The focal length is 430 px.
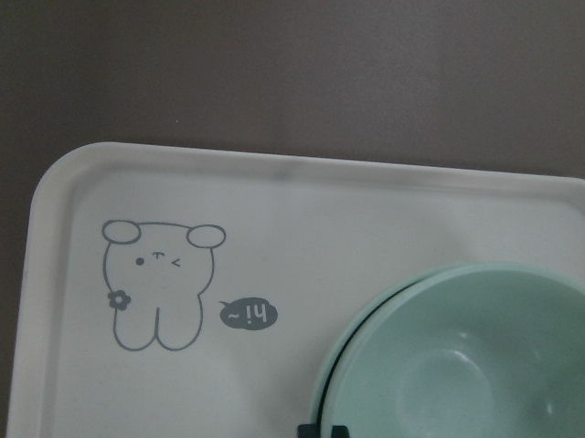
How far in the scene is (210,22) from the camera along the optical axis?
0.742 ft

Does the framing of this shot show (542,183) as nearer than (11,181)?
No

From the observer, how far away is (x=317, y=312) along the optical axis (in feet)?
0.711

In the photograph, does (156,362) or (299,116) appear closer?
(156,362)

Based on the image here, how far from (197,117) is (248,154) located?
0.033 meters

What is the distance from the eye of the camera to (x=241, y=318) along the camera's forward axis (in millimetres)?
212

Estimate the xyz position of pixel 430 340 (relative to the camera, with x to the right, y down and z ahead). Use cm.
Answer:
(6.6, 5.7, 20.2)

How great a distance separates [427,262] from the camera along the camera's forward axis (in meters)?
0.225

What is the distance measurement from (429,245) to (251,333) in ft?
0.339

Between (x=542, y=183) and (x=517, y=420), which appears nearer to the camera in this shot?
(x=517, y=420)

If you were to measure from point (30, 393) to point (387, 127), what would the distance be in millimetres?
220

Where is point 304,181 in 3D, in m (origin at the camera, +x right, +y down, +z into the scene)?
(0.006, -0.021, 0.222)

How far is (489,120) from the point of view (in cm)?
23.9

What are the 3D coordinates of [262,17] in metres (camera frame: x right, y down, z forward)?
(-0.016, -0.110, 0.230)

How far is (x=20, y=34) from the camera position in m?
0.214

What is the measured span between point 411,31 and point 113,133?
17.1cm

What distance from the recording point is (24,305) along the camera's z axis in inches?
7.69

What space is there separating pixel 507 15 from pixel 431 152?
0.097 meters

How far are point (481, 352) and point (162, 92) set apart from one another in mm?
205

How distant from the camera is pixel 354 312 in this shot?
21.9cm

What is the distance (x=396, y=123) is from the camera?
0.233 metres
